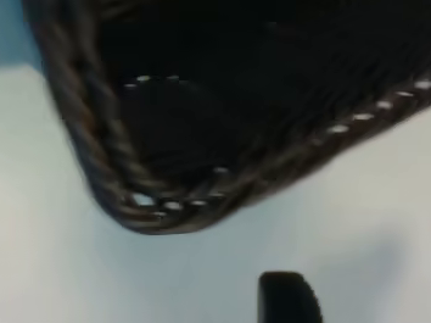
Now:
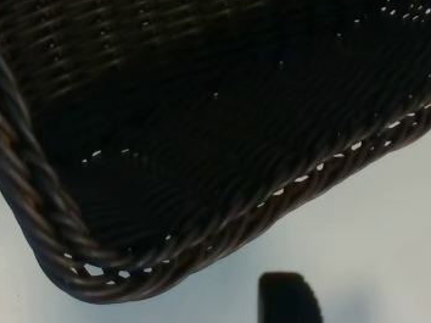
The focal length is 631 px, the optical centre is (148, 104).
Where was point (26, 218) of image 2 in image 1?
[78, 141]
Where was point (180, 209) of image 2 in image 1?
[235, 141]
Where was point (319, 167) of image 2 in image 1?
[386, 105]
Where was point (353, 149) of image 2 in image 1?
[421, 87]
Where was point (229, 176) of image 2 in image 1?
[287, 110]
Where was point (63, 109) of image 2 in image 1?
[113, 29]
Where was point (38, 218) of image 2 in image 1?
[91, 142]
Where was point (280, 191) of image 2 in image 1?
[343, 129]
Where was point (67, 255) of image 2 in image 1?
[117, 182]
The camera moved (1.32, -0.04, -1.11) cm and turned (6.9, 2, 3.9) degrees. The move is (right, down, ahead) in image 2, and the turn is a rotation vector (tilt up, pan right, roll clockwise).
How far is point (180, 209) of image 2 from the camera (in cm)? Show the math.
Match in image 1: (235, 141)
Lens distortion: small
With the camera's turn undone = (235, 141) rotated by (-6.9, -2, -3.9) degrees = (219, 212)
Disparity in x = 219 - 180 = 39 px
Pixels from centre = 219 - 148 = 71 px
Depth = (focal length * move right - pixels from centre * move ahead) / disparity = (631 * 1.32 - 71 * (-1.11)) / 39 = (832.92 - (-78.81)) / 39 = 911.73 / 39 = 23.4 cm
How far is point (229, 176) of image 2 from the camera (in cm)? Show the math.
Match in image 1: (287, 110)
Lens distortion: small
With the camera's turn undone = (287, 110) rotated by (-6.9, -2, -3.9) degrees = (268, 177)
Disparity in x = 268 - 229 = 39 px
Pixels from centre = 268 - 148 = 120 px
Depth = (focal length * move right - pixels from centre * move ahead) / disparity = (631 * 1.32 - 120 * (-1.11)) / 39 = (832.92 - (-133.2)) / 39 = 966.12 / 39 = 24.8 cm
